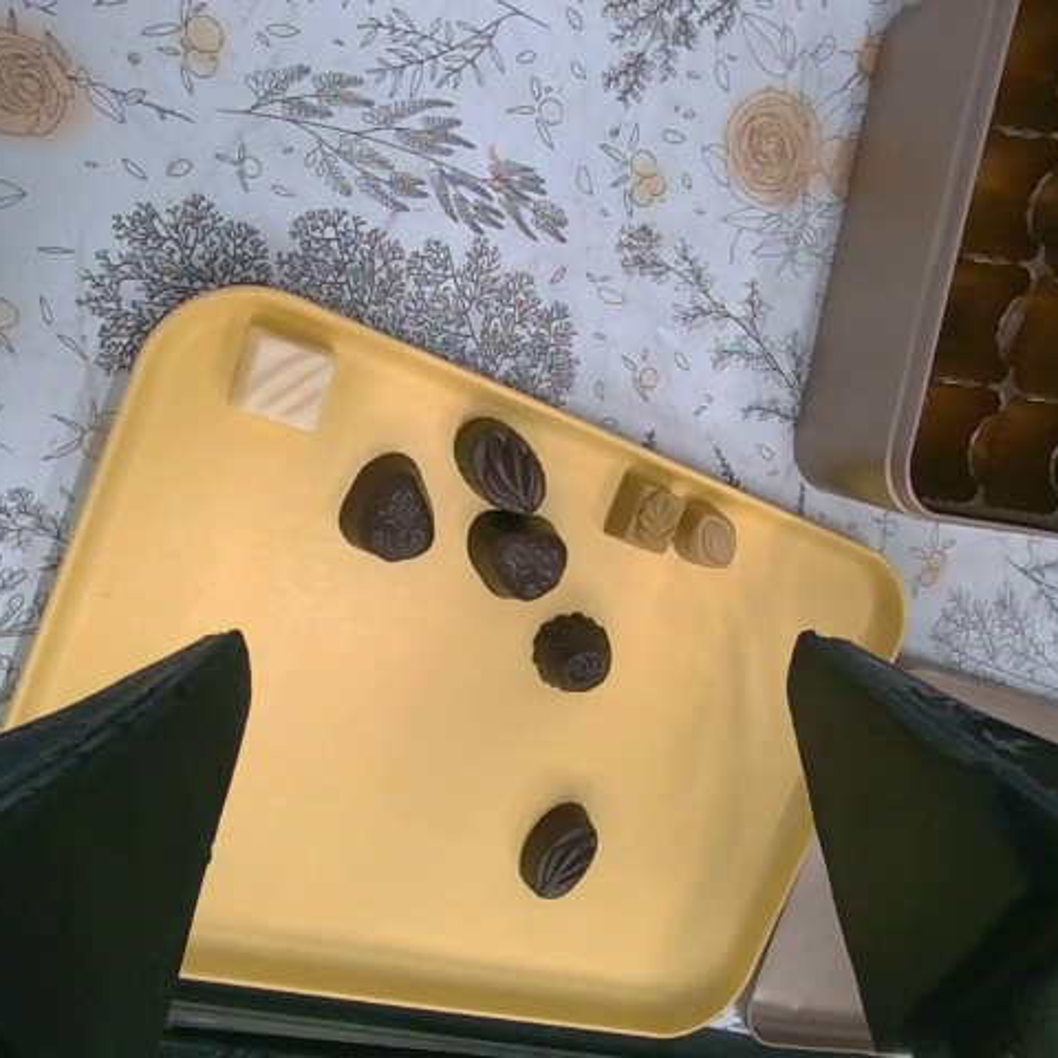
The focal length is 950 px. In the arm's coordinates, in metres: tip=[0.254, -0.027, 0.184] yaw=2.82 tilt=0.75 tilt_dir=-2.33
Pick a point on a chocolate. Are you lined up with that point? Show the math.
Chocolate: pixel (386, 523)
Going straight down, the gripper lands at: (335, 492)
Gap right in the image ~ 0.013 m
Gap up in the image ~ -0.008 m
Image right, in the arm's axes = (cos(yaw), sin(yaw)) = (cos(2.82), sin(2.82)) = (-0.949, 0.316)
Image up, in the arm's axes = (-sin(yaw), cos(yaw)) = (-0.316, -0.949)
Move = gap right * image right + gap up * image up = 0.013 * (-0.949, 0.316) + (-0.008) * (-0.316, -0.949) = (-0.010, 0.012) m
New position = tip + move = (0.254, -0.027) + (-0.010, 0.012) = (0.244, -0.015) m
Length of the move = sqrt((-0.010)**2 + 0.012**2) = 0.016 m
Lined up (within 0.02 m)? 0.016 < 0.02, so yes
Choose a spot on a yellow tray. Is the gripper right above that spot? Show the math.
Yellow tray: pixel (413, 748)
Going straight down, the gripper lands at: (335, 492)
Gap right in the image ~ 0.025 m
Gap up in the image ~ -0.093 m
Image right, in the arm's axes = (cos(yaw), sin(yaw)) = (cos(2.82), sin(2.82)) = (-0.949, 0.316)
Image up, in the arm's axes = (-sin(yaw), cos(yaw)) = (-0.316, -0.949)
Move = gap right * image right + gap up * image up = 0.025 * (-0.949, 0.316) + (-0.093) * (-0.316, -0.949) = (0.006, 0.096) m
New position = tip + move = (0.254, -0.027) + (0.006, 0.096) = (0.260, 0.069) m
Length of the move = sqrt(0.006**2 + 0.096**2) = 0.096 m
Lined up (within 0.02 m)? 0.096 >= 0.02, so no
